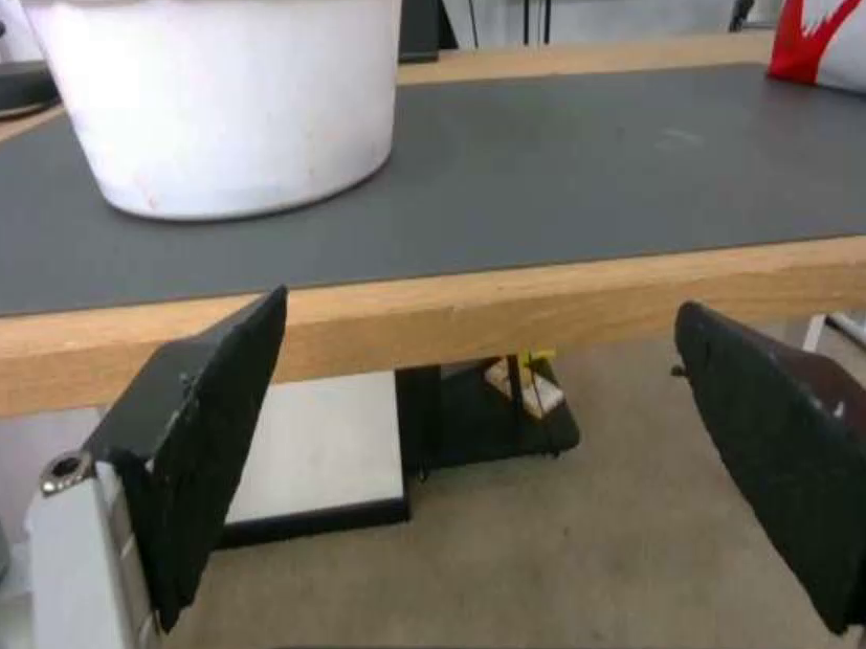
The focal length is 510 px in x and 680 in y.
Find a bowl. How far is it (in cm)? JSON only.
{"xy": [217, 86], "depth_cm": 25.1}
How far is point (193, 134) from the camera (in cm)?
26.0
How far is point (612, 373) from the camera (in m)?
1.61
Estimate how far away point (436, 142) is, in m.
0.40
